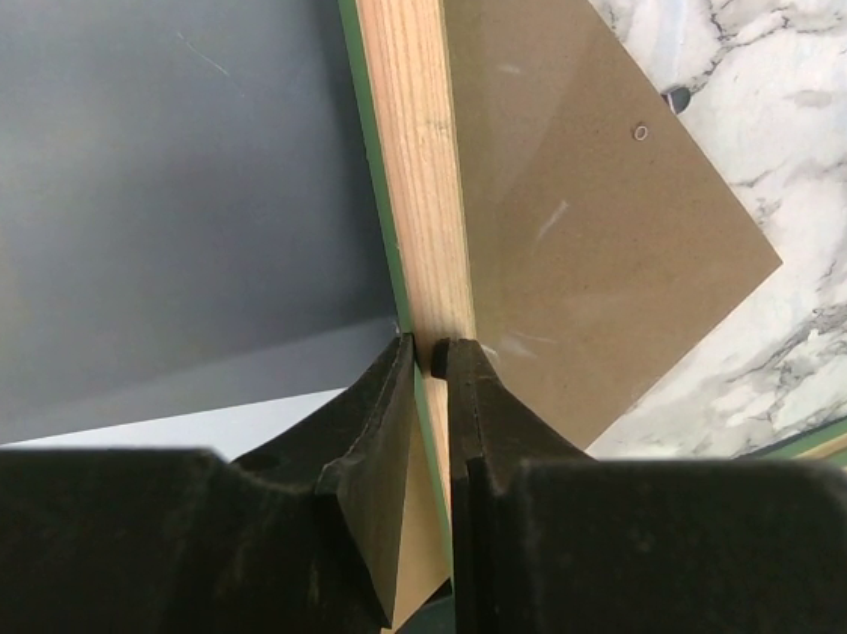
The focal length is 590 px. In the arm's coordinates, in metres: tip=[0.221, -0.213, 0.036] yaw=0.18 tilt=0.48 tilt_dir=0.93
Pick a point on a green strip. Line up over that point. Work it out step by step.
Green strip: pixel (394, 246)
Where the gripper would land: (431, 347)
Error right in the picture ≈ -0.006 m
Error up in the picture ≈ 0.028 m
Picture right, in the arm's axes = (cos(yaw), sin(yaw)) = (cos(0.18), sin(0.18)) = (0.984, 0.179)
Picture up, in the arm's axes = (-sin(yaw), cos(yaw)) = (-0.179, 0.984)
Move = error right × picture right + error up × picture up = -0.006 × (0.984, 0.179) + 0.028 × (-0.179, 0.984) = (-0.011, 0.026) m
Target = tip + move = (0.221, -0.213) + (-0.011, 0.026) = (0.210, -0.187) m
Length of the move = √((-0.011)² + 0.026²) = 0.028 m
Lined up before moving (within 0.02 m)? 0.028 ≥ 0.02, so no
